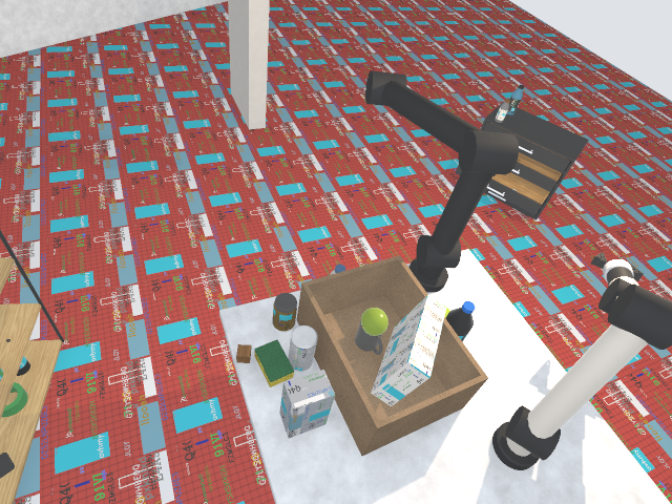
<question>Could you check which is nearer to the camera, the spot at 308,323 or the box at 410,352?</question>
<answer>the box at 410,352</answer>
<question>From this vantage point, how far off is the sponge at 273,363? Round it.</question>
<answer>roughly 111 centimeters</answer>
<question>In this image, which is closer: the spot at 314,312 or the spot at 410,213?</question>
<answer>the spot at 314,312</answer>
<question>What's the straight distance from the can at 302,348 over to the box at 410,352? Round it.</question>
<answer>roughly 26 centimeters</answer>
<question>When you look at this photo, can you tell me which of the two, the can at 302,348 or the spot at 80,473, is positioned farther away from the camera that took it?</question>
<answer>the spot at 80,473</answer>
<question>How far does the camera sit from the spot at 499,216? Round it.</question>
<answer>roughly 276 centimeters</answer>
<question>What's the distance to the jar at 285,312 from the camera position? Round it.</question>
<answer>roughly 115 centimeters</answer>
